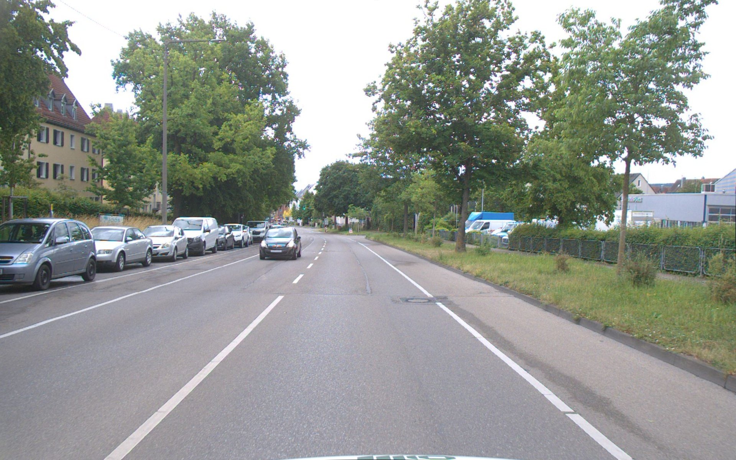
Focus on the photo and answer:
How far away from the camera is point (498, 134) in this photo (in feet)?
87.1

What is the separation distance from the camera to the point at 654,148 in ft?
42.3

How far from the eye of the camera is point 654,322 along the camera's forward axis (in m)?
9.00

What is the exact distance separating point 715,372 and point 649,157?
23.2 feet

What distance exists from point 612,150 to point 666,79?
1.98 meters

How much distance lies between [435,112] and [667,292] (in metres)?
19.4

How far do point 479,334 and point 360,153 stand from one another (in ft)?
167

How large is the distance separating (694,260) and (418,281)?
9271 millimetres

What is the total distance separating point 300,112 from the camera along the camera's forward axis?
6915cm

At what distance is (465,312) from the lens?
37.6 ft

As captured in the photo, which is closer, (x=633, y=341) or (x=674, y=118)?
(x=633, y=341)

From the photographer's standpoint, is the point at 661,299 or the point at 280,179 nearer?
the point at 661,299

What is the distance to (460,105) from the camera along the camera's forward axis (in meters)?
26.8

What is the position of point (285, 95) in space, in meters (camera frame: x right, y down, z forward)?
(-9.58, -13.45, 66.61)

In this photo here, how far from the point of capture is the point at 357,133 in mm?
57306

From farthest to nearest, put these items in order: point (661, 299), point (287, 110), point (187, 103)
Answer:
point (287, 110) > point (187, 103) > point (661, 299)

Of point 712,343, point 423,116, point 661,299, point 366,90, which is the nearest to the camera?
point 712,343

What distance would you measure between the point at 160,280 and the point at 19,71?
6.68 meters

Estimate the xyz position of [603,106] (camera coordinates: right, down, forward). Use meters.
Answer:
(4.67, -2.32, 12.62)

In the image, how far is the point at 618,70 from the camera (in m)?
13.6

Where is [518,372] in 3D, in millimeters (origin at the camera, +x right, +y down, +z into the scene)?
(1577, 1522, 6745)

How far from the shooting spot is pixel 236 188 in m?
57.2

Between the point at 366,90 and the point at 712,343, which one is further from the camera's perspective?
the point at 366,90
